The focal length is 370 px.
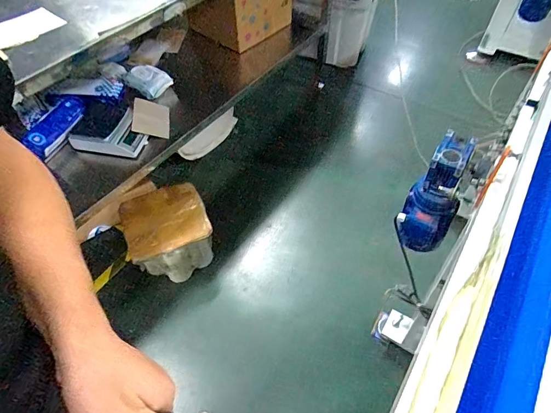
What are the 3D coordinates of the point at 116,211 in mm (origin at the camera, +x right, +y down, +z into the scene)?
(-560, 18, 1304)

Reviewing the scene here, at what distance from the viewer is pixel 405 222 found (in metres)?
1.012

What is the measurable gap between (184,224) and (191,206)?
0.077 m

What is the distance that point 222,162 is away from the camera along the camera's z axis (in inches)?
70.18

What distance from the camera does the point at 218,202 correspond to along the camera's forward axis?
1741 mm

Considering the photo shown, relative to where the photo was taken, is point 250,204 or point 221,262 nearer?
point 221,262

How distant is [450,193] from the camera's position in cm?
86.5

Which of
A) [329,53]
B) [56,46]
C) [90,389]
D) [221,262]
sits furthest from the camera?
[329,53]

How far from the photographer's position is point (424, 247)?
3.437ft

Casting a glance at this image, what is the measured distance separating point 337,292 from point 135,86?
1.119 meters

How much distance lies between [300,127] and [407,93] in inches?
29.30

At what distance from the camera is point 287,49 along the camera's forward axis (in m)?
1.724

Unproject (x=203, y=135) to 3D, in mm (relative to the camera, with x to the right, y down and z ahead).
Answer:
(-386, -380, 1980)

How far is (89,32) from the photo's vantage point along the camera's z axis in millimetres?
944

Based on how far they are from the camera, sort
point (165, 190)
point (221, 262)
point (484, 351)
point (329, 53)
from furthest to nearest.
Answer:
point (329, 53) > point (221, 262) > point (165, 190) > point (484, 351)

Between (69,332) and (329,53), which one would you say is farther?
(329,53)

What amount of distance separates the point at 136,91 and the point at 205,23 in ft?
1.381

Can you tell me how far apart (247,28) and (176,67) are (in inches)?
14.48

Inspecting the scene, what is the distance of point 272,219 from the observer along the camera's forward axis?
163.8 cm

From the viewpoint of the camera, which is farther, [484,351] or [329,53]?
[329,53]

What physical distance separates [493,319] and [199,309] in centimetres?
106.3

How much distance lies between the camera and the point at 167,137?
4.320 feet

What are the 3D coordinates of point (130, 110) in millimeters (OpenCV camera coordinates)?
(-528, -347, 1340)
